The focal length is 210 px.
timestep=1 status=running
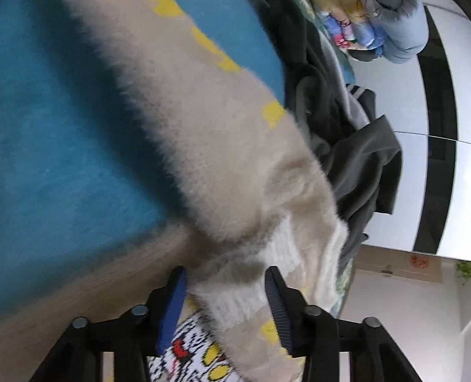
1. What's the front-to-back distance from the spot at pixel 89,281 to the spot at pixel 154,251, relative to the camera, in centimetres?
2.8
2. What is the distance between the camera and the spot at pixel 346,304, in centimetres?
220.1
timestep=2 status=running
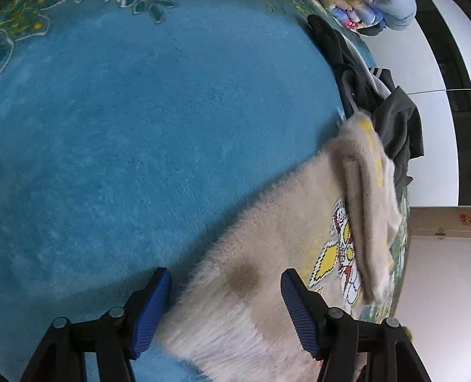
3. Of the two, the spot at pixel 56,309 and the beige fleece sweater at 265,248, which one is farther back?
beige fleece sweater at 265,248
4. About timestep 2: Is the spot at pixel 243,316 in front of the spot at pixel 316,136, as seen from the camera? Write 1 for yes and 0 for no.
1
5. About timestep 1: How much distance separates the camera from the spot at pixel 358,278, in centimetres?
250.1
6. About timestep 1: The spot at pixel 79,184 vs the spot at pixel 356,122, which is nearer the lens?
spot at pixel 79,184
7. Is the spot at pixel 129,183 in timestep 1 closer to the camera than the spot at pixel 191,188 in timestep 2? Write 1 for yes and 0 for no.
1
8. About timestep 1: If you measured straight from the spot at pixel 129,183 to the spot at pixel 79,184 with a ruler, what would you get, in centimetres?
2.7
